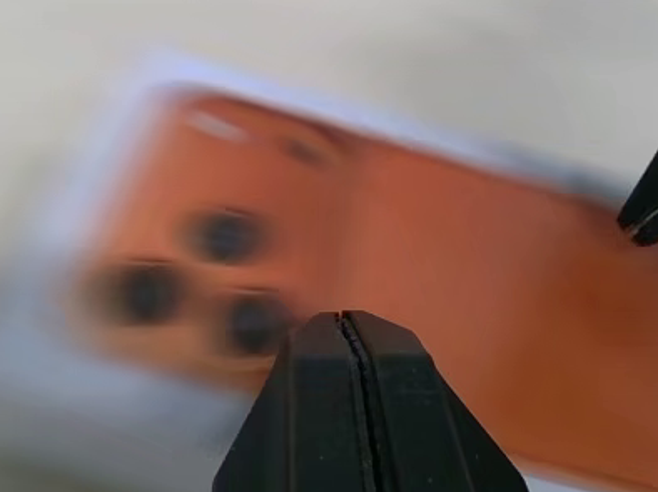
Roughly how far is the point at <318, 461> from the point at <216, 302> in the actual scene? 2.0 inches.
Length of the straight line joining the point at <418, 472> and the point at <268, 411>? 0.7 inches.
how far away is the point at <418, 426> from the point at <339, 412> 0.3 inches.
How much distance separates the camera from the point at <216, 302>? 4.3 inches.
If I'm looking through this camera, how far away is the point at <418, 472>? 2.4 inches.
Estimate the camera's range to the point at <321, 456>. 2.4 inches.
